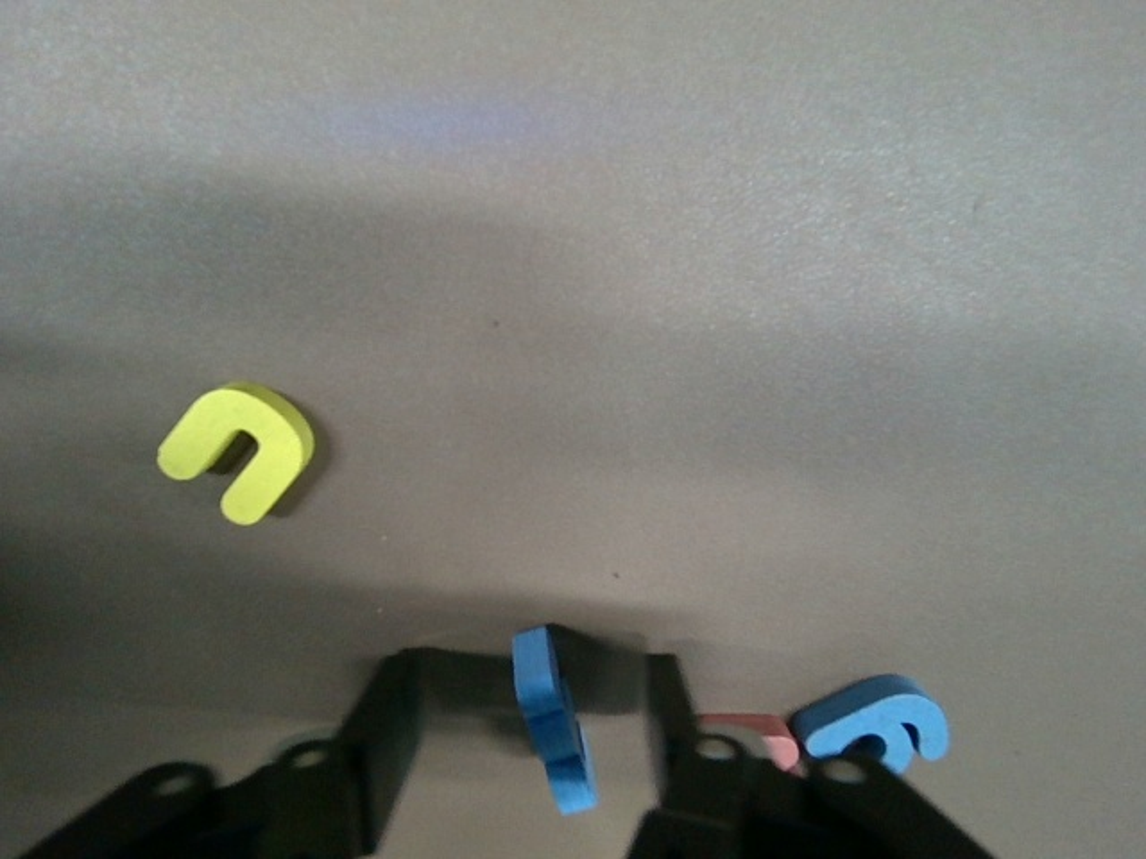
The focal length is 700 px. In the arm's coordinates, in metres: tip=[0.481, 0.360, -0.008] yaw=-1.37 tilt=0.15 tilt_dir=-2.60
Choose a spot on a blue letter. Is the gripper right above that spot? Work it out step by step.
Blue letter: at (552, 713)
Going straight down, the gripper lands at: (531, 684)
Gap right in the picture ≈ 0.004 m
Gap up in the picture ≈ 0.010 m, ignoring height (the point only appears below the landing spot because of the viewpoint)
Picture right, in the arm's axes = (cos(yaw), sin(yaw)) = (cos(-1.37), sin(-1.37)) = (0.199, -0.980)
Picture up, in the arm's axes = (-sin(yaw), cos(yaw)) = (0.980, 0.199)
Move = gap right × picture right + gap up × picture up = 0.004 × (0.199, -0.980) + 0.010 × (0.980, 0.199) = (0.011, -0.002) m
New position = tip + move = (0.481, 0.360) + (0.011, -0.002) = (0.492, 0.358) m
Distance to move = √(0.011² + (-0.002)²) = 0.011 m
Lined up (within 0.02 m)? 0.011 < 0.02, so yes
